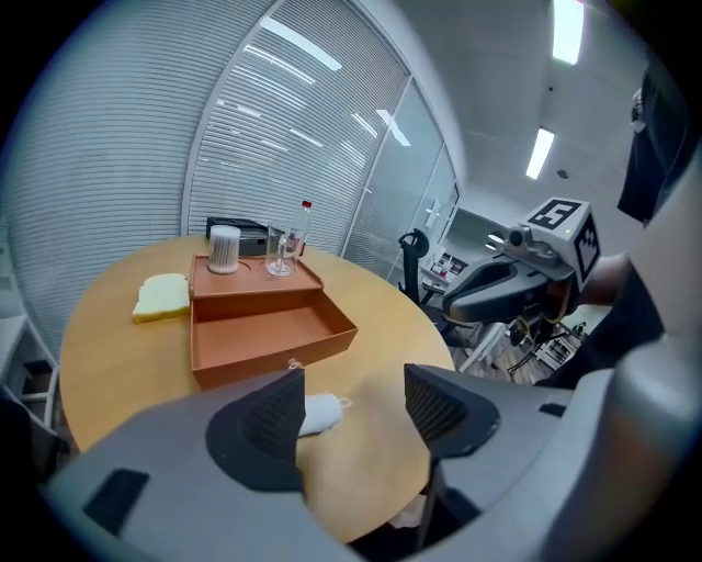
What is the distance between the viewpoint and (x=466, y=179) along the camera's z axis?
282.2cm

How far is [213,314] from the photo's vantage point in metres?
0.216

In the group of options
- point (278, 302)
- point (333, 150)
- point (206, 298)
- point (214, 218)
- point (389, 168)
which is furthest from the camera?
point (389, 168)

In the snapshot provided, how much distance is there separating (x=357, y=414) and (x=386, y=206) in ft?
5.385

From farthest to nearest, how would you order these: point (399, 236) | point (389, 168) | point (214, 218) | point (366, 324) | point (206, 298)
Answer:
point (399, 236) → point (389, 168) → point (214, 218) → point (366, 324) → point (206, 298)

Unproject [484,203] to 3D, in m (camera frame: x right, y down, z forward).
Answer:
(2.808, -1.725, 2.828)

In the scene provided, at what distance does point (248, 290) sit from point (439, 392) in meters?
0.285

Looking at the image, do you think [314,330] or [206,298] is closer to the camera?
[206,298]

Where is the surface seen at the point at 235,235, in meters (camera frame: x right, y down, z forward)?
(-0.208, -0.083, 0.245)

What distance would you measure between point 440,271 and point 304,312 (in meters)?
1.609

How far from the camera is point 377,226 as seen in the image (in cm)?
157.2

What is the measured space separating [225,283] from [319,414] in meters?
0.240

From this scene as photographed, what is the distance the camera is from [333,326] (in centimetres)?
31.9

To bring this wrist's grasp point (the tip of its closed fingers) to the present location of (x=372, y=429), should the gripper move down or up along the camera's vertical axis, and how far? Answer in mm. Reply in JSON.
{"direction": "down", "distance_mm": 141}

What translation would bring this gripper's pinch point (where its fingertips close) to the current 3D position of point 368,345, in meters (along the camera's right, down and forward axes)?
(0.020, 0.078, 0.224)

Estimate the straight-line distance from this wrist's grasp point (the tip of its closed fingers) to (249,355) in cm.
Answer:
19.6

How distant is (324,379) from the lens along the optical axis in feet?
0.748

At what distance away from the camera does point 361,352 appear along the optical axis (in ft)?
1.010

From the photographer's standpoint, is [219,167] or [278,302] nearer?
[278,302]

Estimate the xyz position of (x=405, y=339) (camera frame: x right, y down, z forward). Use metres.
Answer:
(0.129, 0.145, 0.399)

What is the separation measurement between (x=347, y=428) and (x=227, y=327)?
0.236m

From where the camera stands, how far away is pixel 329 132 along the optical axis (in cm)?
77.6

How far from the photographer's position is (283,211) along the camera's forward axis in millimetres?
870

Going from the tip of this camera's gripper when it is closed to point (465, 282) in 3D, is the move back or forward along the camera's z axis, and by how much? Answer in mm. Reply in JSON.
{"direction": "forward", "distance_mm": 53}

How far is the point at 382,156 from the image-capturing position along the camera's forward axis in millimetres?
1137

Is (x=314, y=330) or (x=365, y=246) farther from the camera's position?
(x=365, y=246)

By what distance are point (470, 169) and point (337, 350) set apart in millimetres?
4306
